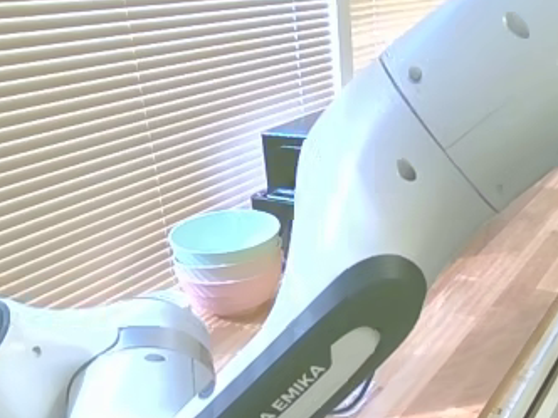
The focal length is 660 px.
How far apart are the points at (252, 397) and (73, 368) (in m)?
0.148
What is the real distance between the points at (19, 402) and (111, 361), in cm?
5.8
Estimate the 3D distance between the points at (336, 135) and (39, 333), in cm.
21.8
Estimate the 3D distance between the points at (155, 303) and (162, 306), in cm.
0.5
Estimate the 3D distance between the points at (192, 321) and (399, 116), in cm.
21.6
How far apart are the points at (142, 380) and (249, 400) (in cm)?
9.7
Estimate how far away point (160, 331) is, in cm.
43.0
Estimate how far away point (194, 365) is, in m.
0.430
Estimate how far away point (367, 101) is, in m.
0.334
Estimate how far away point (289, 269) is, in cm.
34.1
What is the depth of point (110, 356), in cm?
41.2
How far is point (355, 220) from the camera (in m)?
0.327
